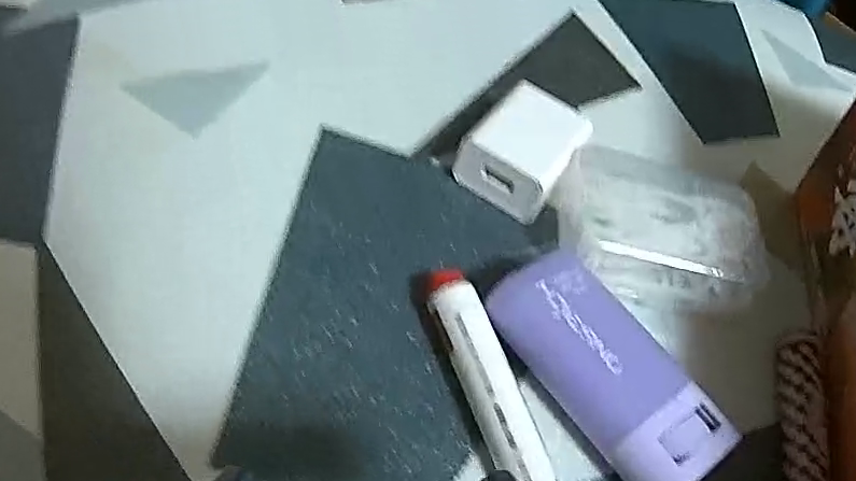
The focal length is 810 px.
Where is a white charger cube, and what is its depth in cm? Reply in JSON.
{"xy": [523, 164], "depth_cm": 29.0}
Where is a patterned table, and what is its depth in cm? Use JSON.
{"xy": [55, 236], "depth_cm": 26.6}
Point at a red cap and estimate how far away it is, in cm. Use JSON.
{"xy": [446, 280], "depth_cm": 27.4}
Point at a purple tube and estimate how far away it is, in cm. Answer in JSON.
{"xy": [605, 363], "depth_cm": 24.2}
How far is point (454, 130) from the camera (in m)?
0.328
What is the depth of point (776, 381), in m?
0.277
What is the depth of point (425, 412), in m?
0.249
